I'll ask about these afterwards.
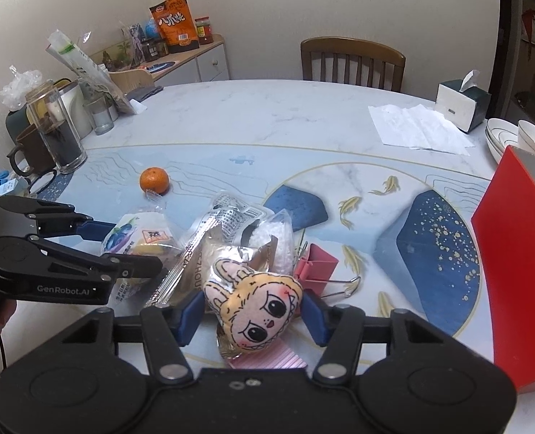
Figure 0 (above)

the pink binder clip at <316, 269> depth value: 17.7 centimeters
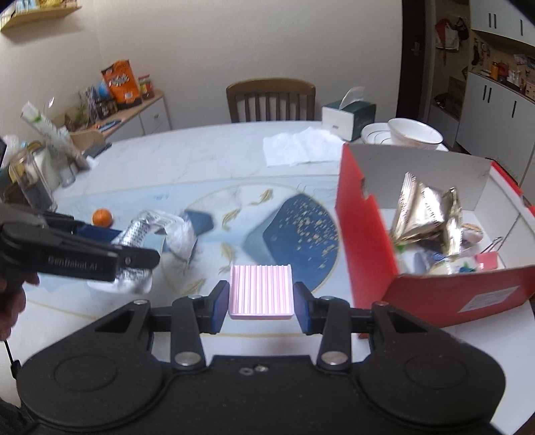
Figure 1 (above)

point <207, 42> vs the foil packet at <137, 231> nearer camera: The foil packet at <137, 231>
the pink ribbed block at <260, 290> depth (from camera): 15.0 centimeters
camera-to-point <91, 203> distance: 44.9 centimeters
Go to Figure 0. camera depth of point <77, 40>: 58.6 centimeters
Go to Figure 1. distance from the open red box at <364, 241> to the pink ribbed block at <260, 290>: 12.5 centimeters
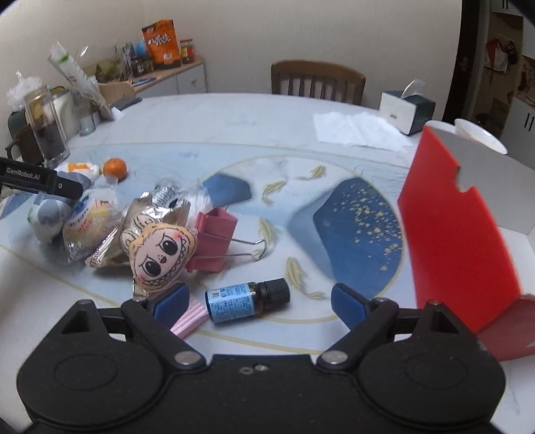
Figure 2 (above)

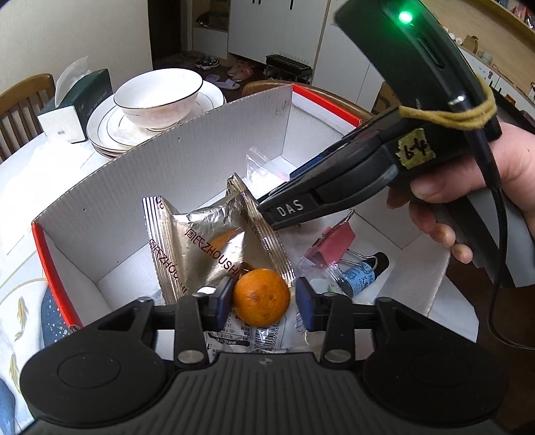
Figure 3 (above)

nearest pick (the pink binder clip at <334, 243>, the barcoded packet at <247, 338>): The barcoded packet
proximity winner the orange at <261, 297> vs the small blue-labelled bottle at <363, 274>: The orange
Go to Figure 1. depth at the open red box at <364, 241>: 22.3 centimeters
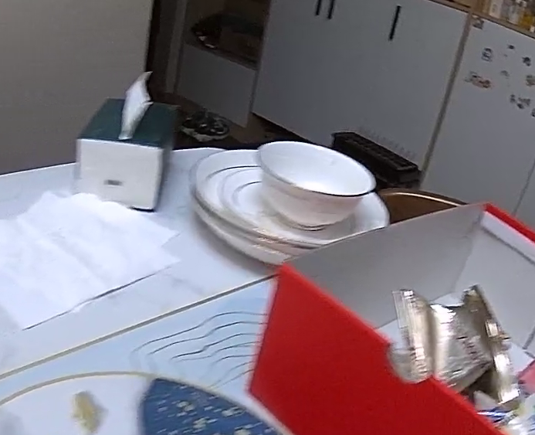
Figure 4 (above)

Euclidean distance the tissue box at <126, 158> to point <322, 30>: 210.4 centimeters
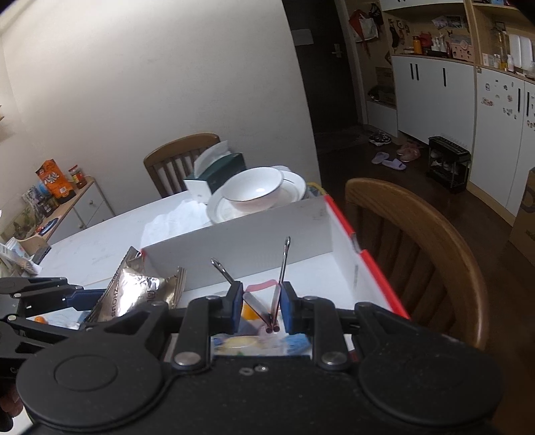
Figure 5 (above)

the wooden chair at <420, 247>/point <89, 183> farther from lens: Point <89, 183>
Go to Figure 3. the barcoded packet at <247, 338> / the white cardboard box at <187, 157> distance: 15.6 centimeters
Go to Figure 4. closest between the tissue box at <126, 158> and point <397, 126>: The tissue box at <126, 158>
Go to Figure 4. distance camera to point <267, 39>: 272.3 centimeters
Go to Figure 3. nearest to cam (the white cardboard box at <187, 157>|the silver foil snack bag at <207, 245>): The silver foil snack bag
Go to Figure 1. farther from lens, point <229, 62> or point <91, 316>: Point <229, 62>
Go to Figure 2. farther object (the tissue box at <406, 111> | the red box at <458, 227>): The tissue box
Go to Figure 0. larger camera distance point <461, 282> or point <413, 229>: Point <413, 229>
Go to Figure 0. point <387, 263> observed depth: 23.0 centimeters
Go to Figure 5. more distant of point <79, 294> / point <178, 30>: Point <178, 30>
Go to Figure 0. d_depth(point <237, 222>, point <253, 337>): 11.5 centimeters
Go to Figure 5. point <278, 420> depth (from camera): 3.7 centimeters
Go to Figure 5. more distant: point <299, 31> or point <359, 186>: Point <299, 31>
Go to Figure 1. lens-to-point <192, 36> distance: 94.5 centimeters
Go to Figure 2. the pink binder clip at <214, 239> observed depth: 19.5 centimeters
